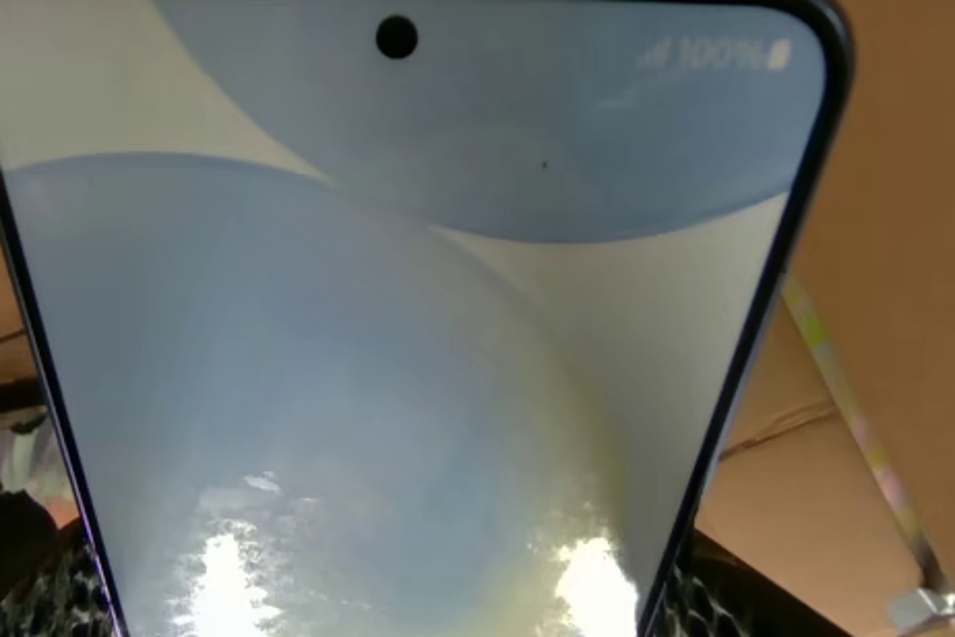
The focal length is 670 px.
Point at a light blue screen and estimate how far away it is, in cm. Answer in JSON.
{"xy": [393, 356], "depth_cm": 7.0}
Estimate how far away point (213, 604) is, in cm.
9.1
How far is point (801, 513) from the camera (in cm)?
90.4
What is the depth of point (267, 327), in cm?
6.9
